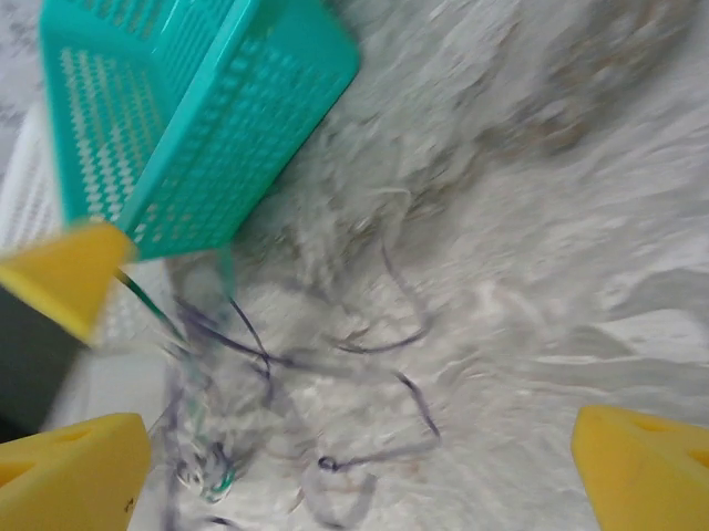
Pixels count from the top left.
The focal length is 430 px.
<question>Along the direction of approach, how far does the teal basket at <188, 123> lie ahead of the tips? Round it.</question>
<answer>About 15 cm.</answer>
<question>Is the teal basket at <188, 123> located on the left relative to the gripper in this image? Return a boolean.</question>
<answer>True</answer>
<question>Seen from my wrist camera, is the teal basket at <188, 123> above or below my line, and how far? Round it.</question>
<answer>About 5 cm up.</answer>
